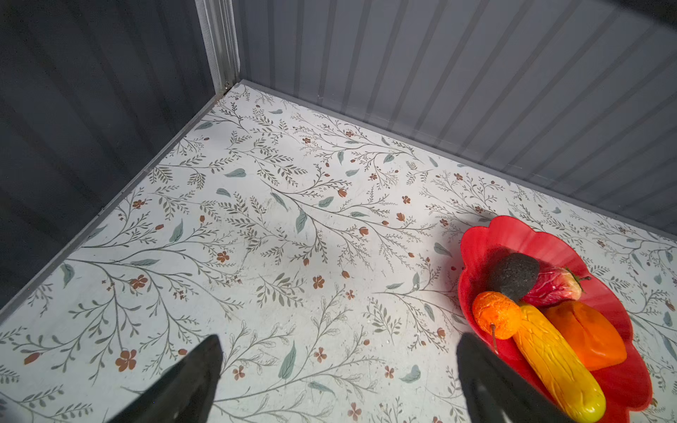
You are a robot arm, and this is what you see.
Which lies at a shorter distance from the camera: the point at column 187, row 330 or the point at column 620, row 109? point at column 187, row 330
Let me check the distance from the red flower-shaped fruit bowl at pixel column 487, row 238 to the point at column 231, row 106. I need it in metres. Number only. 0.502
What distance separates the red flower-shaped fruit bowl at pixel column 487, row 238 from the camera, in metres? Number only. 0.365
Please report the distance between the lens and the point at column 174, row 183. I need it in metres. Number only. 0.351
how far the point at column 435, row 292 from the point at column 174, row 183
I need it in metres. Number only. 0.411
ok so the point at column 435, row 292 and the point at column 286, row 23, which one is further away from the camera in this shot point at column 286, row 23
